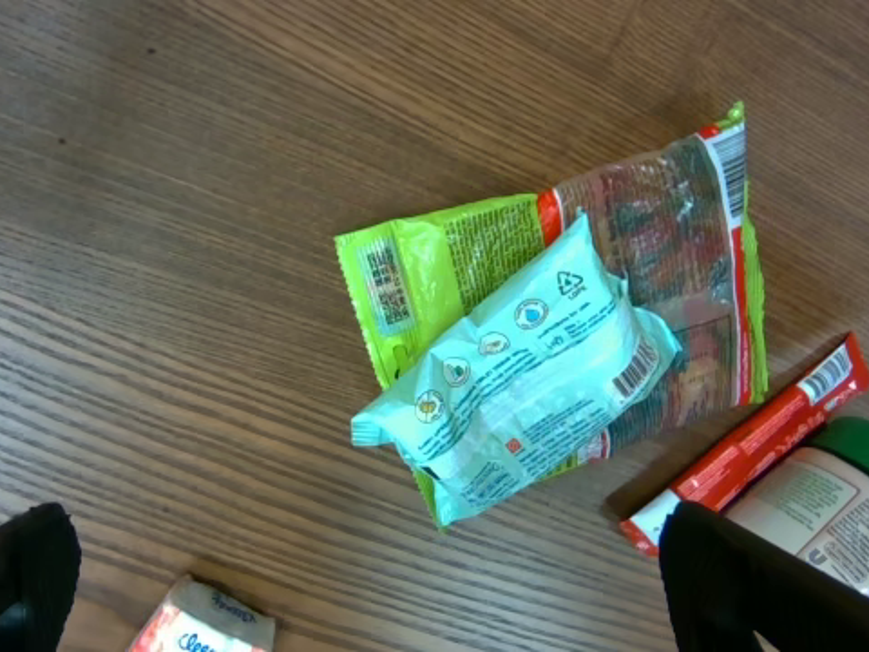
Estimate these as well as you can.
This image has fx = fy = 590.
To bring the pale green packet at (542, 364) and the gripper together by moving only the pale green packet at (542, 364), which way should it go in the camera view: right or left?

Left

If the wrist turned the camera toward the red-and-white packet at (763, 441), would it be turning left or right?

Right

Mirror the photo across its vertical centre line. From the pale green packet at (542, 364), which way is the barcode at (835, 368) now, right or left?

Left

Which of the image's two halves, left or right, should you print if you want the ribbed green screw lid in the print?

Right

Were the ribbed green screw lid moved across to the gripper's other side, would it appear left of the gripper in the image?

Yes

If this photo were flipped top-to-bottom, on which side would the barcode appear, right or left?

Right

